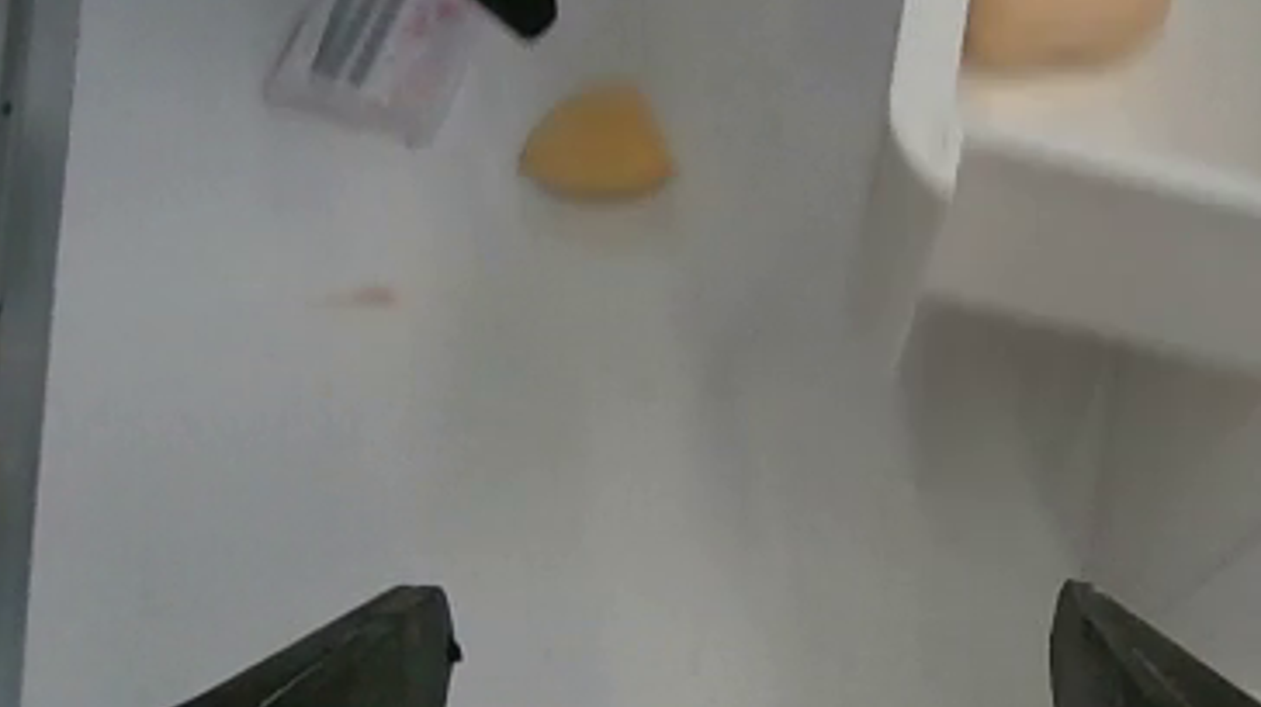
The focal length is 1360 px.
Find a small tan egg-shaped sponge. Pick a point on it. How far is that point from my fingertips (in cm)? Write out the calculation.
Where the fingertips would meet: at (747, 625), depth: about 14.9 cm
Small tan egg-shaped sponge: at (601, 143), depth: about 51.6 cm
Forward = object depth - fingertip depth = 51.6 - 14.9 = 36.7 cm
Right of the fingertips: about -7.1 cm
Down from the fingertips: about -14.2 cm
Distance = sqrt(forward^2 + right^2 + down^2) = sqrt(36.7^2 + (-7.1)^2 + (-14.2)^2) = 40.0 cm
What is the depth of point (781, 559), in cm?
46.0
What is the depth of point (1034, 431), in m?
0.49
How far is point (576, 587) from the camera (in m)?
0.45
